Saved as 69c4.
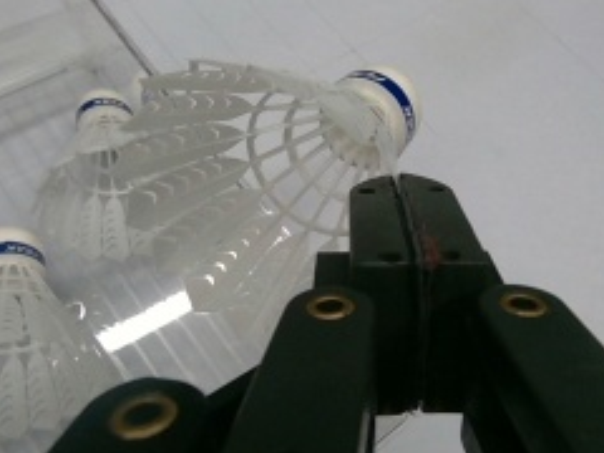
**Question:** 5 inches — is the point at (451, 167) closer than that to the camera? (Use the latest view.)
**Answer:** no

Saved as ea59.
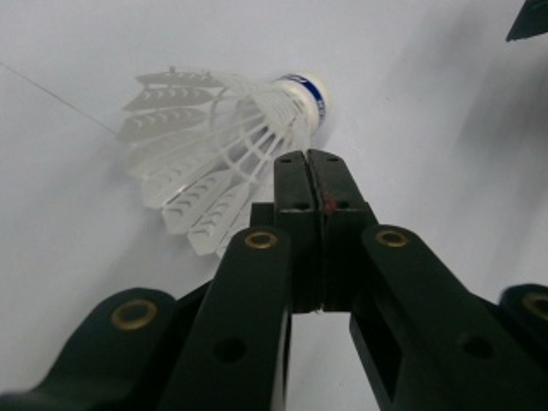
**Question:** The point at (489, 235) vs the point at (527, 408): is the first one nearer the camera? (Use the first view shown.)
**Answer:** no

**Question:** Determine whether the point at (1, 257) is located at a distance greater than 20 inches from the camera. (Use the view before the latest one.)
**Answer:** no

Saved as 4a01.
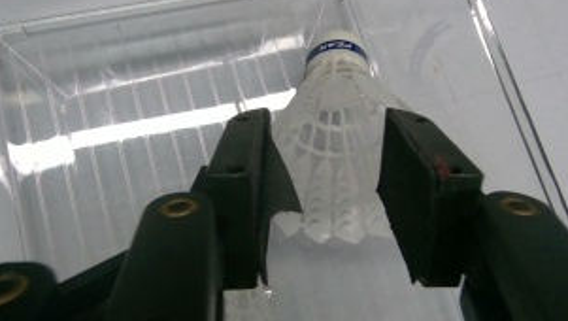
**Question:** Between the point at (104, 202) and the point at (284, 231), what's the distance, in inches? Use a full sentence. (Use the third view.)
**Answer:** The distance from the point at (104, 202) to the point at (284, 231) is 2.7 inches.

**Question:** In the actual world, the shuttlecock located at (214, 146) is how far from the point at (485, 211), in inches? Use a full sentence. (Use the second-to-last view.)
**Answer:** A string stretched from the shuttlecock located at (214, 146) to the point at (485, 211) would measure 5.4 inches.

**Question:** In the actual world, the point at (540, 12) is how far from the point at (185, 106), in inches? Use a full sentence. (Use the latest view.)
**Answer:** The point at (540, 12) and the point at (185, 106) are 7.3 inches apart.

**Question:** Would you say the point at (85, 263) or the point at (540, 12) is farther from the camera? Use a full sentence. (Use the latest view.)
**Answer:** Depth comparison of the point at (85, 263) and the point at (540, 12): the farther is the point at (540, 12).

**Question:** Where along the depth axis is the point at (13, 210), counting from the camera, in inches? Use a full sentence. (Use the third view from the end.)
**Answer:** The estimated depth of the point at (13, 210) from the camera is 10.5 inches.

